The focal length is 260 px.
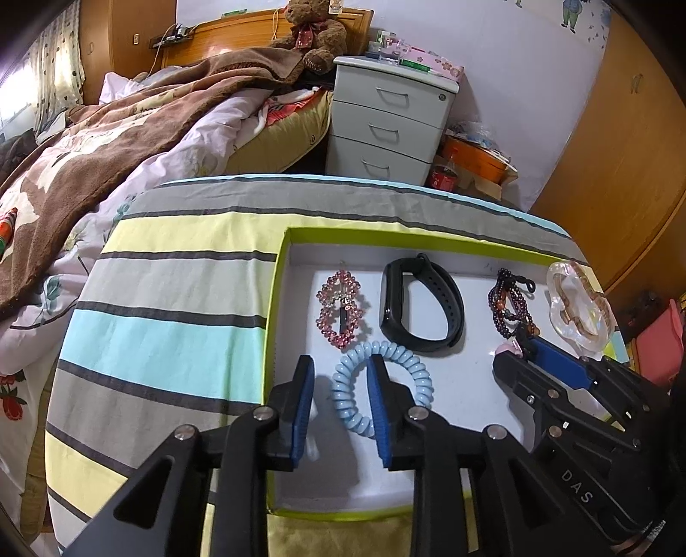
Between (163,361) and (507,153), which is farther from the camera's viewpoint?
(507,153)

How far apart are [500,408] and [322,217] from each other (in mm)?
193

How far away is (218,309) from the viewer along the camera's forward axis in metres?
0.150

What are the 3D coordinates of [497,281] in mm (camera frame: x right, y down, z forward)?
(127, -11, 183)

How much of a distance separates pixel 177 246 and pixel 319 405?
0.517ft

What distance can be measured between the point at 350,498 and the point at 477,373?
0.348 ft

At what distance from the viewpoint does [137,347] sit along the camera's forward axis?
12.7cm

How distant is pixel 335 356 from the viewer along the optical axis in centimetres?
14.2

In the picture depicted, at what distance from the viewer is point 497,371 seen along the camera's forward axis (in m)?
0.138

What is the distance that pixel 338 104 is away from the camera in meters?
0.720

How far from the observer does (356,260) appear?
0.173 metres

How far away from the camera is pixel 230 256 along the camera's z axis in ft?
0.572

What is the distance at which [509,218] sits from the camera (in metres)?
0.258

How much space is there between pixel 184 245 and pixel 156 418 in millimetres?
128

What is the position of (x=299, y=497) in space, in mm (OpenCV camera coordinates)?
(-19, 96, 97)

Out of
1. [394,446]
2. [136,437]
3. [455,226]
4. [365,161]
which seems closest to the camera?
[394,446]

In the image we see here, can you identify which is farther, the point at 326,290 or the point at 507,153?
the point at 507,153

